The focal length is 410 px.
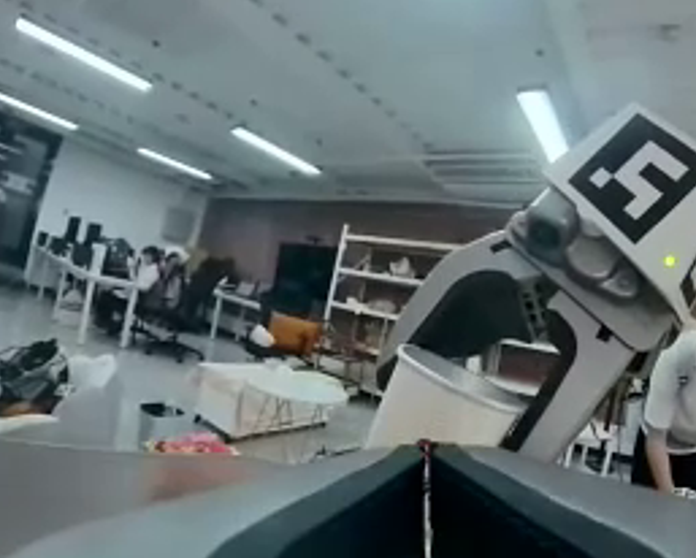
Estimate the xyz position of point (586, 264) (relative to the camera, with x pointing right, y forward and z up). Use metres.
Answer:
(0.116, 0.179, 0.006)

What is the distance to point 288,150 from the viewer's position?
4.677 m

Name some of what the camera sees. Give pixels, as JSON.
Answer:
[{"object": "cup", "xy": [448, 404]}]

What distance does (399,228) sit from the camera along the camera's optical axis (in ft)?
16.317

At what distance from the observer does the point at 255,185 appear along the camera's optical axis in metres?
5.635

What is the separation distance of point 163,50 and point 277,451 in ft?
11.680

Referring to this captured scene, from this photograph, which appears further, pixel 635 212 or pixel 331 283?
pixel 331 283

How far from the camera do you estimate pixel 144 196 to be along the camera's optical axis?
18.744 ft

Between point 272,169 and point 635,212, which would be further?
point 272,169

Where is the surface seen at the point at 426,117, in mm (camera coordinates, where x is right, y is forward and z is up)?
(726, 3710, 1558)

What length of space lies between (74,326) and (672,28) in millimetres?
6229

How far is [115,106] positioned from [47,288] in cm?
266.8

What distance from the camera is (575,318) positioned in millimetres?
186

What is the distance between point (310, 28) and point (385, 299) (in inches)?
122.41

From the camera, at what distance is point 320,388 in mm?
2145

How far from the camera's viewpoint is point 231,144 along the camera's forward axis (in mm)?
5225

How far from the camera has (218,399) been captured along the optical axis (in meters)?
2.951

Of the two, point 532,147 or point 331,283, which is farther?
point 331,283
